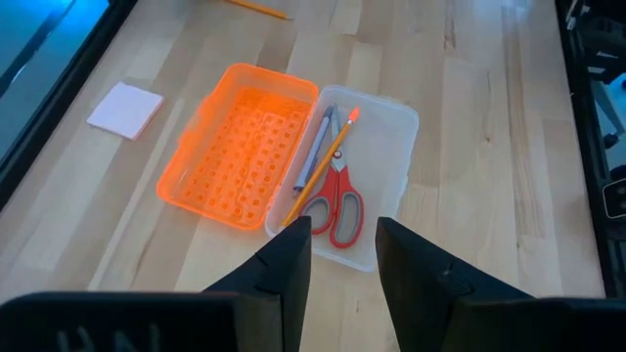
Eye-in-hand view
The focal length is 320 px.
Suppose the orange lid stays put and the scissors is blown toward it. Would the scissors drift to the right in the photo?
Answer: no
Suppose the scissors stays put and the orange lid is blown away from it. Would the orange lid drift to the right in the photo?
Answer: no
